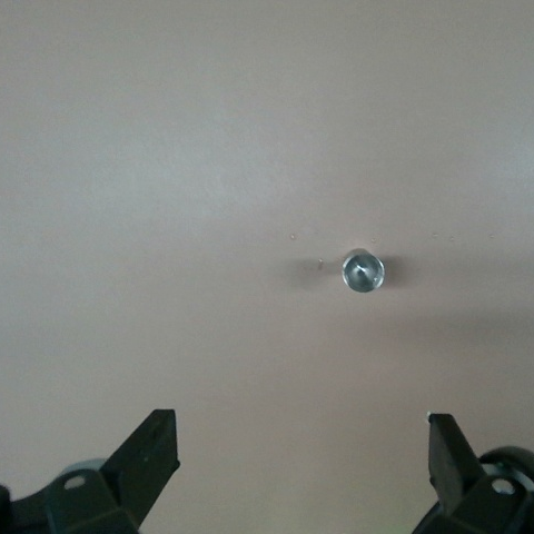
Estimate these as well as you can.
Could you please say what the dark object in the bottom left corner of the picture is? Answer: A black gripper finger
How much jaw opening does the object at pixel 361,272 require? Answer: approximately 5.1 centimetres
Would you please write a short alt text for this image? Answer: A small, shiny, round metallic object on a plain pale surface, with black gripper fingers at the bottom corners.
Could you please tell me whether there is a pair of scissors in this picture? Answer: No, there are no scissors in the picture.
